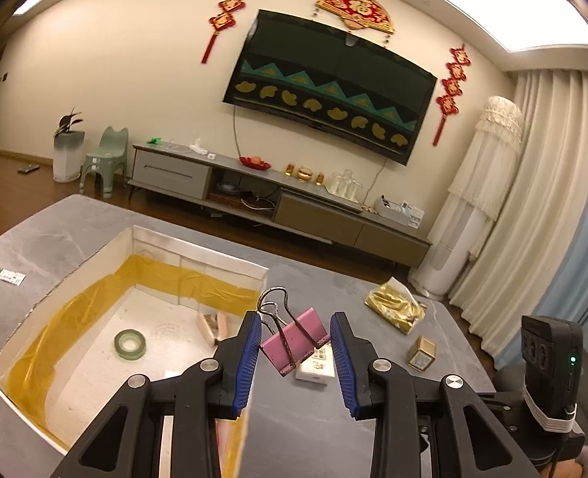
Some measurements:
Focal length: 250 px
Quick one: depth of point (x=435, y=283)?
It's roughly 5.6ft from the lens.
Quick one: depth of point (x=169, y=282)?
It's roughly 1.1ft from the lens.
Quick one: depth of point (x=251, y=115)?
It's roughly 5.4ft from the lens.
Quick one: depth of point (x=361, y=164)?
It's roughly 5.9ft from the lens.
Quick one: depth of point (x=229, y=92)?
It's roughly 4.9ft from the lens.
Quick one: depth of point (x=201, y=146)?
It's roughly 5.6ft from the lens.
Tell me the distance between the camera and point (x=317, y=269).
Point (x=317, y=269) sits about 2.1ft away.
